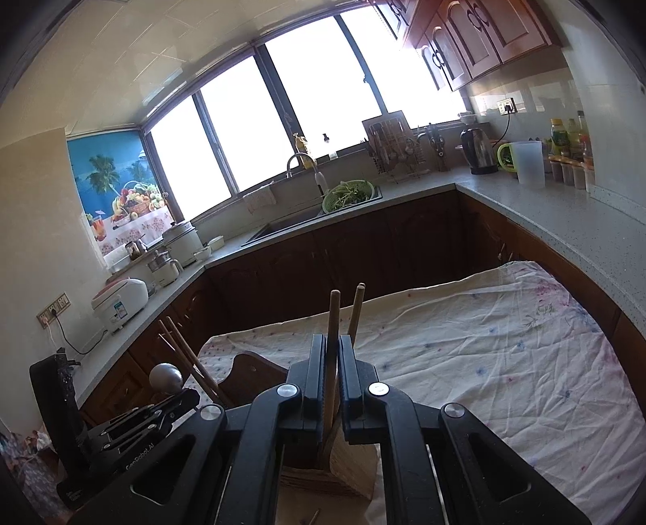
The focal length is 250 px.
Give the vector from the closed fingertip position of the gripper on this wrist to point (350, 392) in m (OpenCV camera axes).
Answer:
(0.006, 0.001, -0.055)

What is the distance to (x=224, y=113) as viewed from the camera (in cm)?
158.4

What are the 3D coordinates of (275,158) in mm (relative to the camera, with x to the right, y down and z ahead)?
(-402, -910, 1727)

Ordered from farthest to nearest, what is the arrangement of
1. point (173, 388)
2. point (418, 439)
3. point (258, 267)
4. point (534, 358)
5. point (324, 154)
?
point (324, 154) → point (258, 267) → point (534, 358) → point (173, 388) → point (418, 439)

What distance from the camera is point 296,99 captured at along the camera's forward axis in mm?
1479

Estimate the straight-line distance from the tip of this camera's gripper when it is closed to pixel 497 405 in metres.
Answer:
0.245

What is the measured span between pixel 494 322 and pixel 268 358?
41.3cm

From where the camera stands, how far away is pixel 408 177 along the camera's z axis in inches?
51.72

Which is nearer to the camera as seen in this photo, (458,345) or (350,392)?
(350,392)

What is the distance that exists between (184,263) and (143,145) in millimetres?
1409

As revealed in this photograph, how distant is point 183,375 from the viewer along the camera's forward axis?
1.004 metres

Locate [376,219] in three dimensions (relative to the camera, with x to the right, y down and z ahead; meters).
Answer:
(0.219, -0.262, 1.097)

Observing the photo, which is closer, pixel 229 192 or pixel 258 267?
pixel 258 267

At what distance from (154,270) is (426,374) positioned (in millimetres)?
1565

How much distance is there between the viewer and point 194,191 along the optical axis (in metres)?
1.924

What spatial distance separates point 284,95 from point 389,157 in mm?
966

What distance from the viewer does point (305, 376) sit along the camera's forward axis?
0.085 m

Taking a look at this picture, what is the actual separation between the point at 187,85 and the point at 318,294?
208.8cm

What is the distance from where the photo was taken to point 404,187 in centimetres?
117.0

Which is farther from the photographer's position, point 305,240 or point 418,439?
point 305,240

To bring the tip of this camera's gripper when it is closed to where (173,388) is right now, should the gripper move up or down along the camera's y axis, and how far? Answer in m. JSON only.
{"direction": "down", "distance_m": 0.068}

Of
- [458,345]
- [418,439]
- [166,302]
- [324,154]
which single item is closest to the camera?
[418,439]

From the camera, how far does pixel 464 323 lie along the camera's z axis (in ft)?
1.153

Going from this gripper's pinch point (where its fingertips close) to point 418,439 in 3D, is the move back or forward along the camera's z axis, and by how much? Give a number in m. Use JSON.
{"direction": "back", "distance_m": 0.079}

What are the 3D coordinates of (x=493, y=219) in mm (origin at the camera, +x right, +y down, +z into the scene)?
(538, -188, 666)

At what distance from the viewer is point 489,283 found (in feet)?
1.266

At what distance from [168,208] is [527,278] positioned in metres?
2.529
